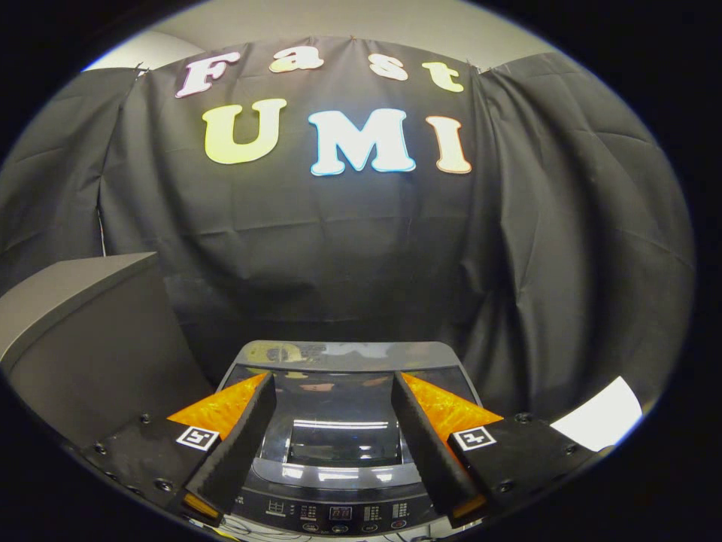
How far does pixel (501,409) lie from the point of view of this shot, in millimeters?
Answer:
751 mm
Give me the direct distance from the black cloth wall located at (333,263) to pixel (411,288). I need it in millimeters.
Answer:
316 mm
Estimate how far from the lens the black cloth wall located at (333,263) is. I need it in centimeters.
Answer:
84.6 cm
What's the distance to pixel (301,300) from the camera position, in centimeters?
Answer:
86.1 cm
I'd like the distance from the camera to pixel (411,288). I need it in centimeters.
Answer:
92.4 cm
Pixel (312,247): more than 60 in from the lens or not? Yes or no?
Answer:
no
